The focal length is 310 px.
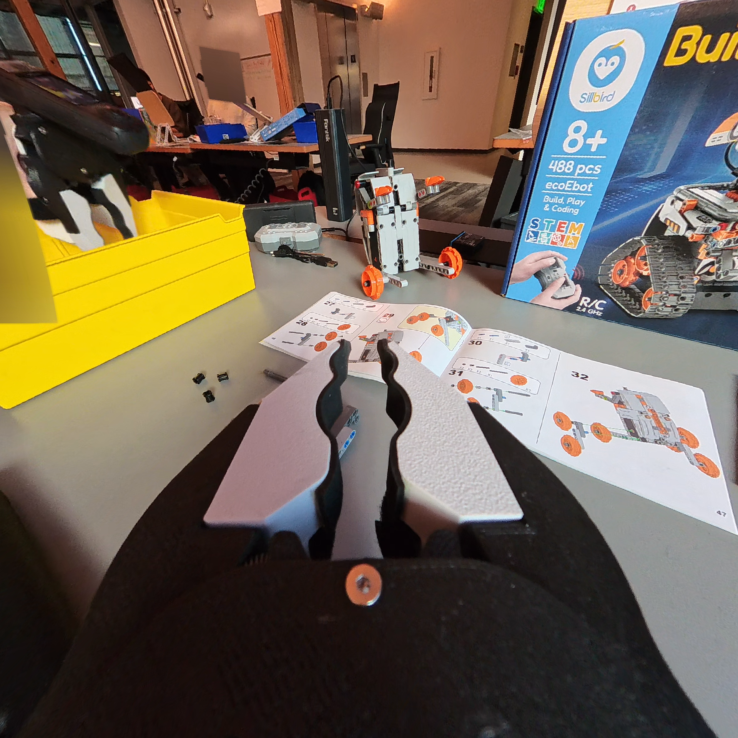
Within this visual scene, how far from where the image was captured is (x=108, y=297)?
0.286 metres

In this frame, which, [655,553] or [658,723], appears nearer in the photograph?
[658,723]

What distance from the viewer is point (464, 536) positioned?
63mm

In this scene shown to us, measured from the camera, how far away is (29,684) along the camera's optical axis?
0.120 m

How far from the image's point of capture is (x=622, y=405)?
0.772ft

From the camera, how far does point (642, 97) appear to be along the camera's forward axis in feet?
0.742

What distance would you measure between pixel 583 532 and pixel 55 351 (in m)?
0.383

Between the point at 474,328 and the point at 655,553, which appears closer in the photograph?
the point at 655,553

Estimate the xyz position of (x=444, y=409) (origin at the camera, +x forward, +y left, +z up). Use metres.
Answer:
(0.092, -0.023, -0.012)

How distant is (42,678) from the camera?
12.2 centimetres

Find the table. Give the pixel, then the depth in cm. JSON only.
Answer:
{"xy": [120, 459], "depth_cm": 22.2}

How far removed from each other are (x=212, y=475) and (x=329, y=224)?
2.136 ft

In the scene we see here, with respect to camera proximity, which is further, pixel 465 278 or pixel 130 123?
pixel 465 278

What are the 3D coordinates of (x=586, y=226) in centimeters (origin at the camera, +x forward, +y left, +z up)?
(28.7, -20.2, 13.2)

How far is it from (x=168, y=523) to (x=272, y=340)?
275mm

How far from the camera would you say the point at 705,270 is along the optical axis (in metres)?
0.257

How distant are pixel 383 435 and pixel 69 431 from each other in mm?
246

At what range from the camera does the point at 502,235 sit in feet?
1.756
